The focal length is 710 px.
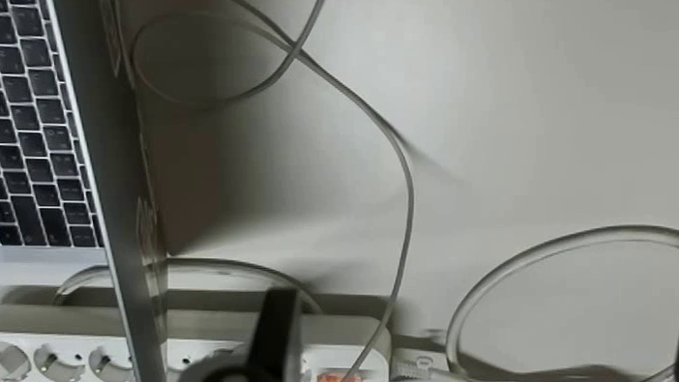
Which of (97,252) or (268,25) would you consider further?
(97,252)

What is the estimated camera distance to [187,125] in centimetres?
47.4

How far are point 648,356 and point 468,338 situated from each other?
0.136m

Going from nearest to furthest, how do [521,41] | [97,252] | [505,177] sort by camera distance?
[521,41]
[505,177]
[97,252]

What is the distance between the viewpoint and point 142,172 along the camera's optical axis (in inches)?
17.35

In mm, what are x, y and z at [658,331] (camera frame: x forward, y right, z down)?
(512, 235, 104)

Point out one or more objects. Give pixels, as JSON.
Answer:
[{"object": "laptop screen", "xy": [105, 99]}]

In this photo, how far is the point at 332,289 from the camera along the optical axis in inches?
20.65

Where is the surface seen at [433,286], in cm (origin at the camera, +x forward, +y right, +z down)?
(51.4, 6.9, 7.0)

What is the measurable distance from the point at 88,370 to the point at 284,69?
27.5cm

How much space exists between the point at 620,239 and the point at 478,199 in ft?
0.335

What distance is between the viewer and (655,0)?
0.408m

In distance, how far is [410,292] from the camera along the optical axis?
0.518 m

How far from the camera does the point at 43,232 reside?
51.2 centimetres

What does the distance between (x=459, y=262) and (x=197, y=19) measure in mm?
239

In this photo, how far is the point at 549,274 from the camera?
498mm

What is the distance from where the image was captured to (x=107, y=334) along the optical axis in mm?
517

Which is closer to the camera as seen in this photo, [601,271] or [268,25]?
[268,25]
